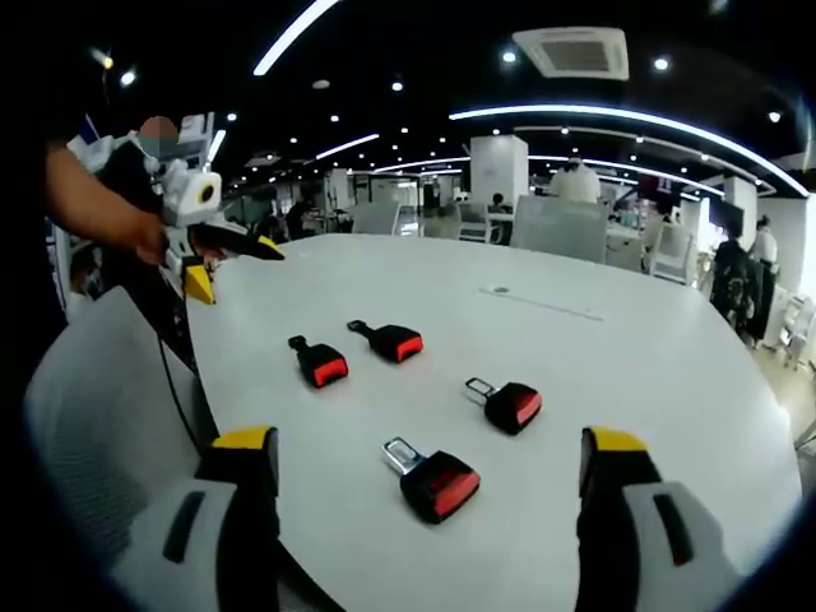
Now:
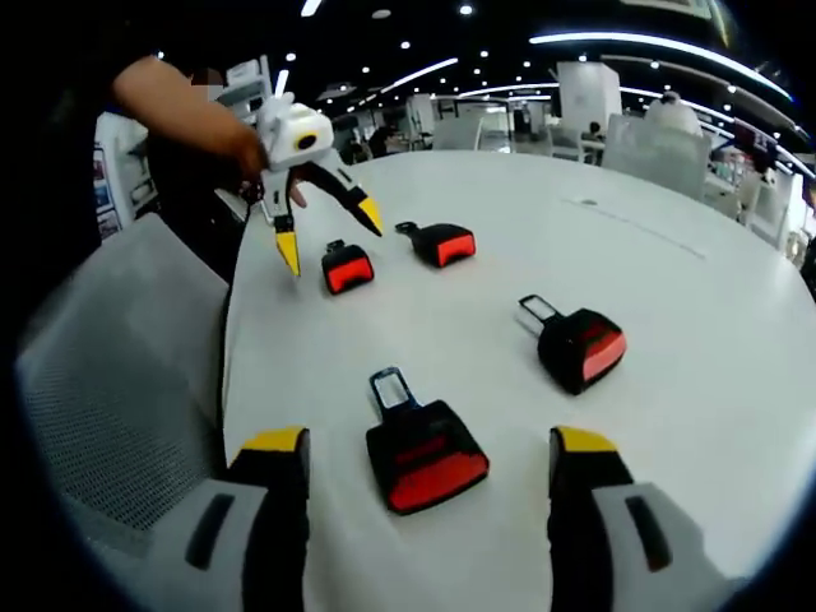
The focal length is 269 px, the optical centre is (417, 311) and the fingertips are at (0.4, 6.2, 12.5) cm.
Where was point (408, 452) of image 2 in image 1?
[436, 480]
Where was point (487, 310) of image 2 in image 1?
[442, 392]
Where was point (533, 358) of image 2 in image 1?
[482, 418]
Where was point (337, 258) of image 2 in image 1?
[312, 356]
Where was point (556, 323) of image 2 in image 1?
[493, 394]
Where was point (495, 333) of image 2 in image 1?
[451, 406]
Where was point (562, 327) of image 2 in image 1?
[498, 395]
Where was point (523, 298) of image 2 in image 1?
[468, 381]
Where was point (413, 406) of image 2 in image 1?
[421, 458]
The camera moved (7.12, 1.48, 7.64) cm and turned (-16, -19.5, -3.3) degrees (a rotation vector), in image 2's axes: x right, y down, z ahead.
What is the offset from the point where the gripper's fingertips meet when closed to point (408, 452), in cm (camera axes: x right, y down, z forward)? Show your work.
In image 1: (436, 480)
Lens distortion: noticeable, but triangulation still works here
With the camera's turn undone = (436, 480) rotated by (16, 19.5, 3.3) degrees = (518, 400)
Shift in x = 518 - 408 = 110 px
Pixels from centre = 518 - 417 = 101 px
Depth = (focal length * move right - pixels from centre * move ahead) / shift = (269 * 7.12 - 101 * 7.64) / 110 = (1915.28 - 771.64) / 110 = 1143.64 / 110 = 10.4 cm
Right of the camera ~ -0.4 cm
Down from the camera ~ 6.0 cm
Offset = (right, down, depth) - fingertips = (-0.4, 6.0, 10.4) - (0.4, 6.2, 12.5) = (-0.8, -0.2, -2.1) cm
Would closing now pinch that exact spot? yes
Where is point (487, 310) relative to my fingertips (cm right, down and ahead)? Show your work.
In image 1: (442, 392)
Lens distortion: small
With the camera's turn undone = (442, 392) rotated by (16, 19.5, 3.3) degrees = (535, 322)
Shift in x = 535 - 487 = 48 px
Pixels from centre = 535 - 417 = 118 px
Depth = (focal length * move right - pixels from centre * move ahead) / shift = (269 * 7.12 - 118 * 7.64) / 48 = (1915.28 - 901.52) / 48 = 1013.76 / 48 = 21.1 cm
Right of the camera = (x - centre x) * depth / focal length = (487 - 417) * 21.1 / 269 = 5.5 cm
Down from the camera = (y - centre y) * depth / focal length = (310 - 311) * 21.1 / 269 = -0.1 cm
Offset = (right, down, depth) - fingertips = (5.5, -0.1, 21.1) - (0.4, 6.2, 12.5) = (5.1, -6.3, 8.6) cm
Would closing now pinch that exact spot? no
